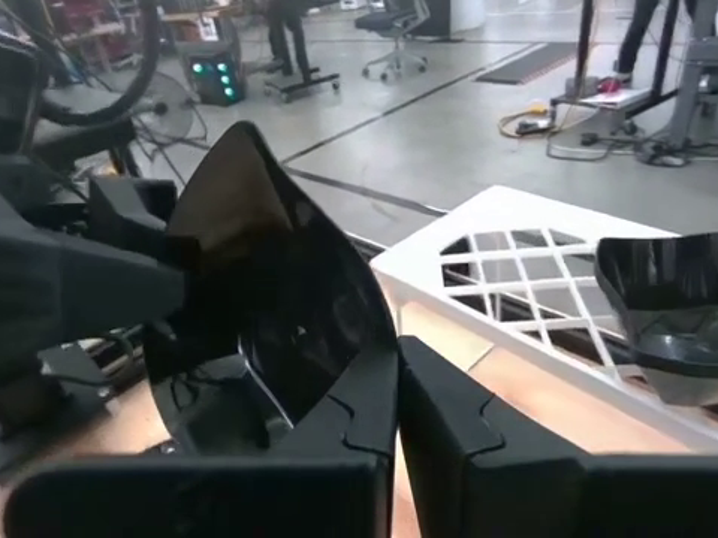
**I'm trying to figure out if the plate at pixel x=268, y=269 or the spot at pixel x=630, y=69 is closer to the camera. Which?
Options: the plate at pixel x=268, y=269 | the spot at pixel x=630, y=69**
the plate at pixel x=268, y=269

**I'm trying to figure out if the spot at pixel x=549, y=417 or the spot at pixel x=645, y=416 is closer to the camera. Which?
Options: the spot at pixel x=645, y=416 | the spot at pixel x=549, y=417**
the spot at pixel x=645, y=416

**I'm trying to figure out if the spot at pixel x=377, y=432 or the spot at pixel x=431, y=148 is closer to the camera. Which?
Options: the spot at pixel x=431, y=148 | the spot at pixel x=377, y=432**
the spot at pixel x=377, y=432

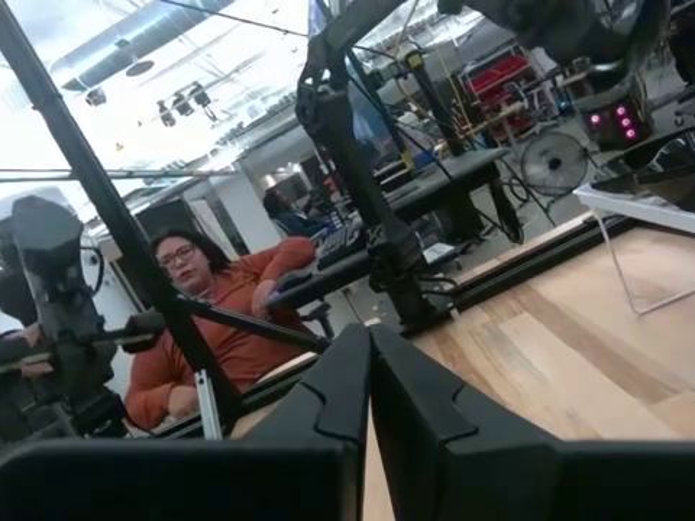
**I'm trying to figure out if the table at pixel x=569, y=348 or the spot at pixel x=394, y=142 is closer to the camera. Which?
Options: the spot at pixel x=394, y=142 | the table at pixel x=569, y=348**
the table at pixel x=569, y=348

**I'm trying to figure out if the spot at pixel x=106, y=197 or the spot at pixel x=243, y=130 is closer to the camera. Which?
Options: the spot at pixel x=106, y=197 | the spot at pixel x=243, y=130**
the spot at pixel x=106, y=197

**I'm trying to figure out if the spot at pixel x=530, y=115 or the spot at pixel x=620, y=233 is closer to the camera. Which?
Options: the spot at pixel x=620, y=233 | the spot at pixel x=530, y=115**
the spot at pixel x=620, y=233

